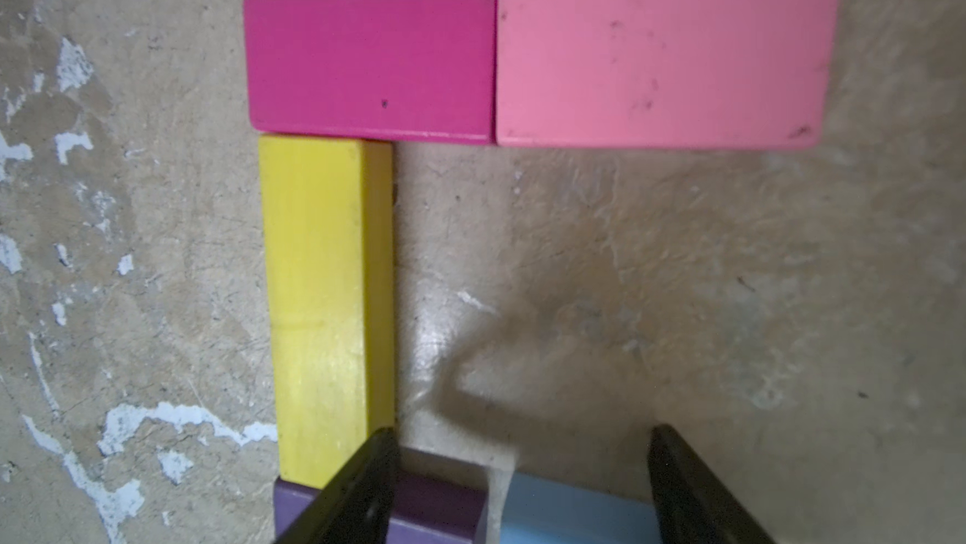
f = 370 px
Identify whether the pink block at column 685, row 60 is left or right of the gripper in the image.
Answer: Right
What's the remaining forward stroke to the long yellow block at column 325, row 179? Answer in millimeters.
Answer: 21 mm
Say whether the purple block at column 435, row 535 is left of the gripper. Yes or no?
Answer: Yes
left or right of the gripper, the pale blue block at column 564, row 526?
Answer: Right
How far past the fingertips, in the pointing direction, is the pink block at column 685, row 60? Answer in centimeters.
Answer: 1.3 cm
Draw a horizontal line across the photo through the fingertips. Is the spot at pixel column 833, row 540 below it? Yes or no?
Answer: Yes
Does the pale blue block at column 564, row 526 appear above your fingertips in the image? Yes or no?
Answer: No
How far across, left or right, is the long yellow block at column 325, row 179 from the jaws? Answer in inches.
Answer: 1.8 in left
